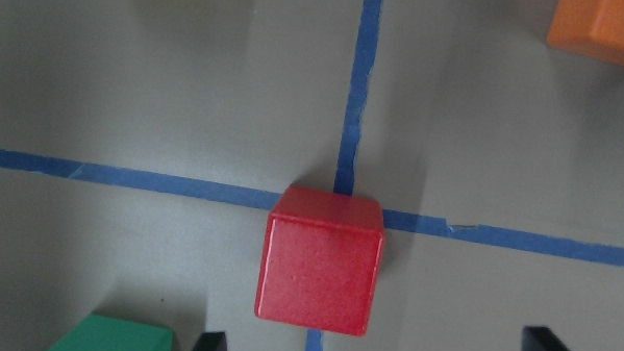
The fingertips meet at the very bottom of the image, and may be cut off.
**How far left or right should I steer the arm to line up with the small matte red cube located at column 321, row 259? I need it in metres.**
left 0.018 metres

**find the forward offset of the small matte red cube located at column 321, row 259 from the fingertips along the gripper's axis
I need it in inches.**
approx. 1.7 inches

